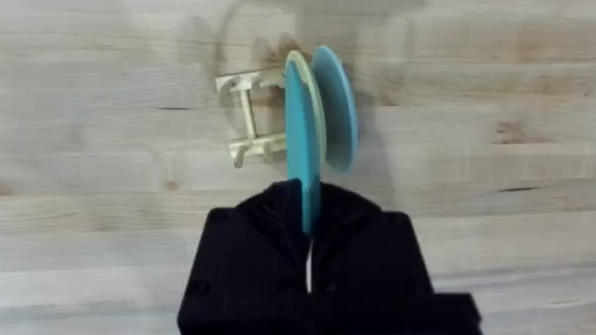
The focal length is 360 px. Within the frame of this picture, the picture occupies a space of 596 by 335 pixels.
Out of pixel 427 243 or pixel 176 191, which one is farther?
pixel 427 243

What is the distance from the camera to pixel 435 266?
45.6 centimetres

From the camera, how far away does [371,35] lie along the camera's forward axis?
36.3cm

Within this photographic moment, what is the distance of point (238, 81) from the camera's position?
36.5 centimetres

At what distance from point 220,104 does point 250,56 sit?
2.27 inches

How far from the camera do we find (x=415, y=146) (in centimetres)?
40.4

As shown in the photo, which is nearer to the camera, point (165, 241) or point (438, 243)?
point (165, 241)

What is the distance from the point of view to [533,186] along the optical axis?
0.432m

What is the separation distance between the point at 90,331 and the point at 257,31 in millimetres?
404

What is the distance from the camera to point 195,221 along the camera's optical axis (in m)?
0.410

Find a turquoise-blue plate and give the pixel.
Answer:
(303, 139)

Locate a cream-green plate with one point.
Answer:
(292, 65)

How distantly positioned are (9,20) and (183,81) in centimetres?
16.1

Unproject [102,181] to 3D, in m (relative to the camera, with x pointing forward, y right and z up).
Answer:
(0.387, -0.207, -0.015)

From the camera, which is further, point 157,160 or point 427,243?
point 427,243

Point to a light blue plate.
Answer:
[336,104]

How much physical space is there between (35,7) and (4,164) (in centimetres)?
16.1

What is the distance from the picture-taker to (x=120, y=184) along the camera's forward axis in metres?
0.389

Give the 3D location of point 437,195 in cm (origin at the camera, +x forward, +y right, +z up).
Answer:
(42.5, 16.6, -3.4)

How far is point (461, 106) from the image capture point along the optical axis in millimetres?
394
